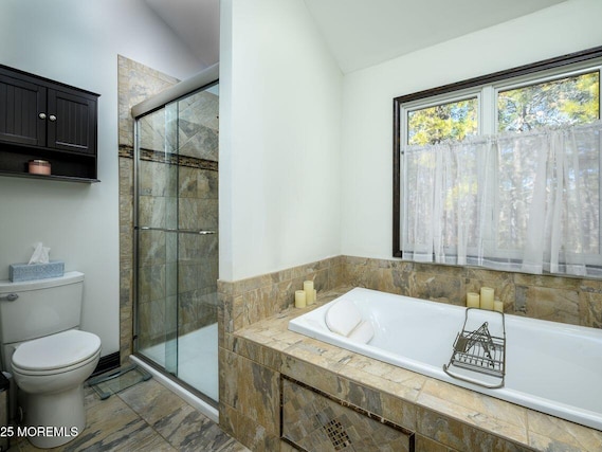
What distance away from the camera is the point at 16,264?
1.93 m

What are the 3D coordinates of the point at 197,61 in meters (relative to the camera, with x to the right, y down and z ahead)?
(-1.06, -1.70, 2.99)

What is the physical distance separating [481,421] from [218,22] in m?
3.27

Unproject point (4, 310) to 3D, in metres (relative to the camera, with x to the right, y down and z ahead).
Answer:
(-1.77, 0.51, 1.78)

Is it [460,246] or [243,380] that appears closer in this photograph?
[243,380]

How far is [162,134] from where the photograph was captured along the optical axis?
233cm

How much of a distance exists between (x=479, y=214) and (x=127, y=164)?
2.74m

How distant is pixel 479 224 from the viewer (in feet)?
6.01

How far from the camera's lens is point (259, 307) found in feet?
5.75

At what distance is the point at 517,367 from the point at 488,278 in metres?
0.56

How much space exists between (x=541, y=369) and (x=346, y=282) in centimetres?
140

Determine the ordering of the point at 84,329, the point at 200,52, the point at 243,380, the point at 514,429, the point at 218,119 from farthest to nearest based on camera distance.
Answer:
1. the point at 200,52
2. the point at 84,329
3. the point at 218,119
4. the point at 243,380
5. the point at 514,429

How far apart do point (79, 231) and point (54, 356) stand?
36.5 inches

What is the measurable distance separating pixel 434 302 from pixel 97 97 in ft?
9.41

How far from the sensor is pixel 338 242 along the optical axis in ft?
8.26

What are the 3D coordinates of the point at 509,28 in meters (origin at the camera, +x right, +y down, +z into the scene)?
(1.33, -1.26, 1.74)

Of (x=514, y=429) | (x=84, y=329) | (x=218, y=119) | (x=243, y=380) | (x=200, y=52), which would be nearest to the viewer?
(x=514, y=429)

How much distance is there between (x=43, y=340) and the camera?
179 cm

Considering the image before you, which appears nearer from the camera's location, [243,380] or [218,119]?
[243,380]

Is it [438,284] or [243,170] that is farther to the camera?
[438,284]

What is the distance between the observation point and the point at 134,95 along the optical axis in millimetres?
2473

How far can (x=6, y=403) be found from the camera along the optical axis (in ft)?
5.02

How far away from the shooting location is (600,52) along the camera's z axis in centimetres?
148
